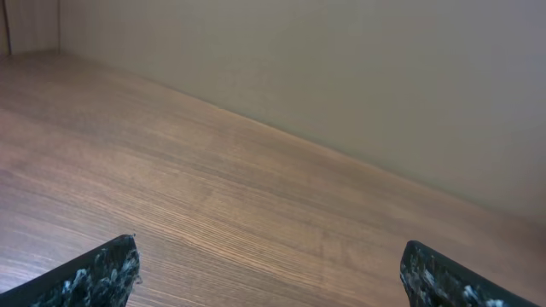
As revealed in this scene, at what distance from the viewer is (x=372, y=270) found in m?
0.35

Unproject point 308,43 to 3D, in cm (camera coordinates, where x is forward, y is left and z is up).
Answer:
(55.3, -7.0, 22.1)

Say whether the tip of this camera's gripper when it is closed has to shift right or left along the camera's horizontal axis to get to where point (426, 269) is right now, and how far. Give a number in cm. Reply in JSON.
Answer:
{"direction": "right", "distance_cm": 4.6}

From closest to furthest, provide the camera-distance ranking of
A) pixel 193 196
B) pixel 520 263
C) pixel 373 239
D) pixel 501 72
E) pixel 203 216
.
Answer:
pixel 203 216 < pixel 193 196 < pixel 373 239 < pixel 520 263 < pixel 501 72

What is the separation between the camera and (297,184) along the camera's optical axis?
0.46 metres

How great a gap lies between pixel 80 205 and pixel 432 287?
12.89 inches

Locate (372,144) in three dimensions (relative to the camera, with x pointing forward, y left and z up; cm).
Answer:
(63.0, -22.5, 2.2)

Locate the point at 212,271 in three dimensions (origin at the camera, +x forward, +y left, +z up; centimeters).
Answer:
(27.6, 6.1, -11.7)

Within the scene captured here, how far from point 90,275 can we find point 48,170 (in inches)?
12.62

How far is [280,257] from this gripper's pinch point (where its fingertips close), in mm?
240

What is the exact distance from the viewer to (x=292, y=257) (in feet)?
1.07

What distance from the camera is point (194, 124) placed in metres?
0.52

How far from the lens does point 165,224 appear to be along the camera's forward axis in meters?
0.30

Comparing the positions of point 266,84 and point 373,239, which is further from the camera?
point 266,84

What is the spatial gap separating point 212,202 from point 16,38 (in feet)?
1.71

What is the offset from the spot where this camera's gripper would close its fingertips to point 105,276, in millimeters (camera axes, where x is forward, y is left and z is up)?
(-17, 47, -1)

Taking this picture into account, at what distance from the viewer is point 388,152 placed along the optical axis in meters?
0.63

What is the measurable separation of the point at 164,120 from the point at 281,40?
10.95 inches

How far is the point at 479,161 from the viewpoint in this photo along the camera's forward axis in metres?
0.61

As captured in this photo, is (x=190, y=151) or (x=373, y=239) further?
(x=190, y=151)

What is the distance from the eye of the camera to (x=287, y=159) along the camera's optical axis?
1.732 ft

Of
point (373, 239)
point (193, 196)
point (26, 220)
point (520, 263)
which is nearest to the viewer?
point (26, 220)

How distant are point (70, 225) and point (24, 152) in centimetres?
13.7

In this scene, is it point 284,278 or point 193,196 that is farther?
point 193,196

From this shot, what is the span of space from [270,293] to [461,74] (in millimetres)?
545

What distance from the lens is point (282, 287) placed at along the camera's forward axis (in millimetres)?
287

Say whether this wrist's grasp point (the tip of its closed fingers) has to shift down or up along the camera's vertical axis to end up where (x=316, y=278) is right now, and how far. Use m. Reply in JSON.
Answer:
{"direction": "down", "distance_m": 0.106}
